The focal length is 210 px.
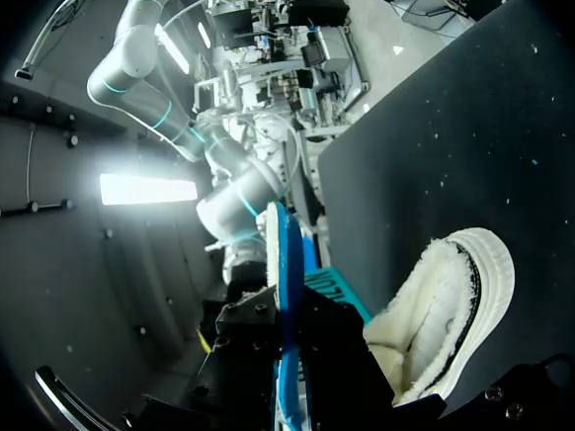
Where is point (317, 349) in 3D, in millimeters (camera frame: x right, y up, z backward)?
(11, -50, -66)

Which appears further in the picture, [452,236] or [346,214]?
[346,214]

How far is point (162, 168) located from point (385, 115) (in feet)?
13.21

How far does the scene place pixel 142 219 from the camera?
8.071 ft

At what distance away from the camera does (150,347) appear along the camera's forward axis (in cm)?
211.2

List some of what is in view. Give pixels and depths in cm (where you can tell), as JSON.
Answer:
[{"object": "shoe", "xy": [446, 310]}, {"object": "insole", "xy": [285, 296], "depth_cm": 9.0}]

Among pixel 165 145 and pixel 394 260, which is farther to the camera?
pixel 165 145

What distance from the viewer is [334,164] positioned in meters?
0.50

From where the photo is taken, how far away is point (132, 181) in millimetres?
1753

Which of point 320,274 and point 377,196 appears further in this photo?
point 320,274

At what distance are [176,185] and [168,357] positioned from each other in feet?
9.19

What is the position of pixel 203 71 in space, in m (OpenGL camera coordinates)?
(-2.564, 4.338, -4.846)

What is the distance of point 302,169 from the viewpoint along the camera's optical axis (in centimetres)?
126.0

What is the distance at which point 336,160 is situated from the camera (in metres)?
0.47

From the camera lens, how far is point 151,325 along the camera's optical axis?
7.668 feet

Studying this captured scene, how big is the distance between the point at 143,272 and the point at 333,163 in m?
3.00

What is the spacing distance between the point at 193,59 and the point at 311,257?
19.234 feet

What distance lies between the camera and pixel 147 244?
2484 millimetres
